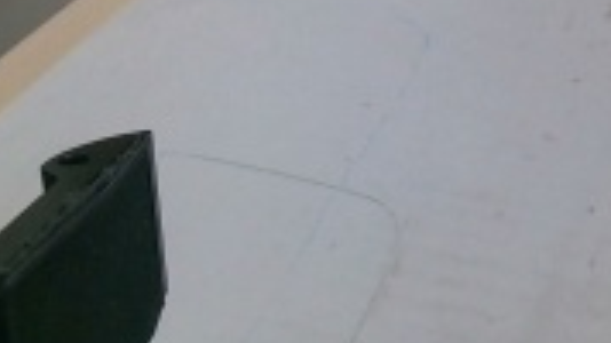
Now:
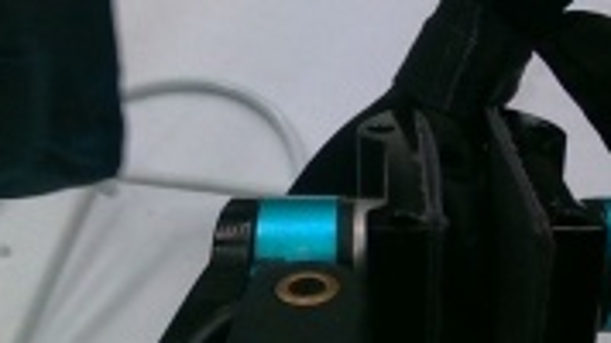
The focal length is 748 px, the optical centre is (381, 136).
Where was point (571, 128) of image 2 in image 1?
[427, 334]
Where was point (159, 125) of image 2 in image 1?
out of view
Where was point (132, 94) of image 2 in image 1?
out of view
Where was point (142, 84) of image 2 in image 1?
out of view
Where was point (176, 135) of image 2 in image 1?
out of view
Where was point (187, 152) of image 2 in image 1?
out of view
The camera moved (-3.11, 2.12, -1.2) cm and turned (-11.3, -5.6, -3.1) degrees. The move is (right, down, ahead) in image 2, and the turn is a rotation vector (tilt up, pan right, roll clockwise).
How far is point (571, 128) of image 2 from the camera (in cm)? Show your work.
Match in image 1: (427, 334)
Lens distortion: small
Without the rotation = (427, 334) rotated by (11.3, 5.6, 3.1) degrees = (492, 187)
Shift in x = 492 − 571 = -79 px
Pixels from centre = 492 − 381 = 111 px
Depth = (focal length × move right − pixels from centre × move ahead) ÷ shift = (748 × (-3.11) − 111 × (-1.2)) ÷ (-79) = (-2326.28 − (-133.2)) ÷ (-79) = -2193.08 ÷ (-79) = 27.8 cm
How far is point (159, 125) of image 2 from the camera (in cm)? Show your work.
Match in image 1: out of view, so can't triangulate
Depth by eye ≈ 31.5 cm
